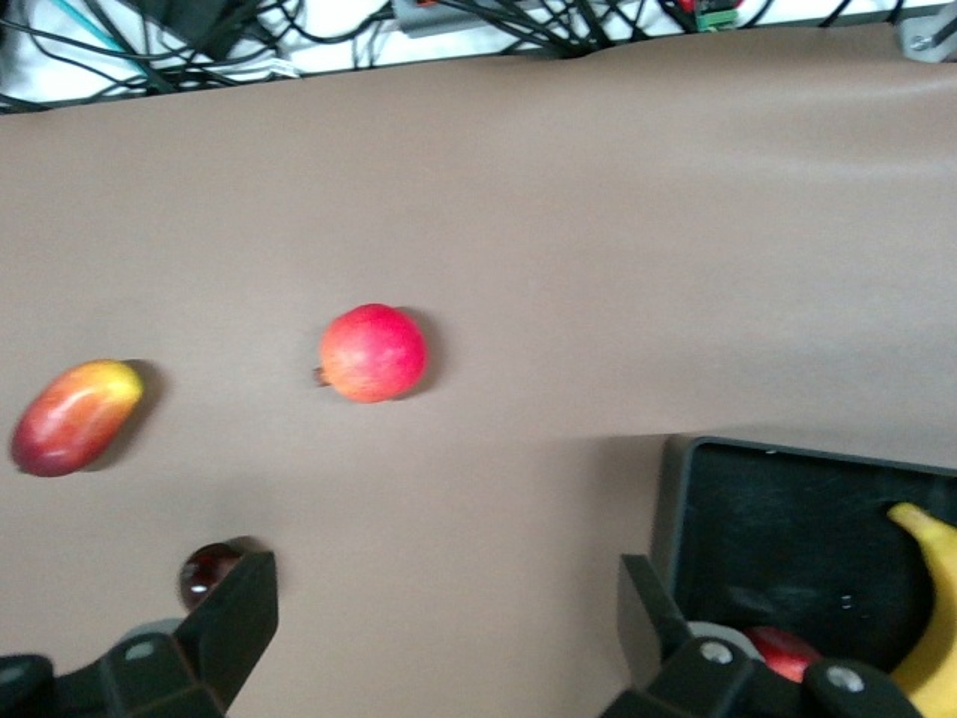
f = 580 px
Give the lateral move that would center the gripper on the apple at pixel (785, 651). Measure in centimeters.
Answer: About 21.9 cm to the right, I think.
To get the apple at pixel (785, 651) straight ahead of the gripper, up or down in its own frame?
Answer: To aim directly at the apple at pixel (785, 651), the end effector must shift, in its own frame, down.
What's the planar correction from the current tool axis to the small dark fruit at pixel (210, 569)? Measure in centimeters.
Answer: It's 20.4 cm to the left and 12.2 cm down.
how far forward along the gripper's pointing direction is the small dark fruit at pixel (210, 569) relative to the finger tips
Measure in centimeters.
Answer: 27.5 cm more.
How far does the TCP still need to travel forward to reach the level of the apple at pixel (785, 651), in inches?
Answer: The apple at pixel (785, 651) is 8.7 in ahead.
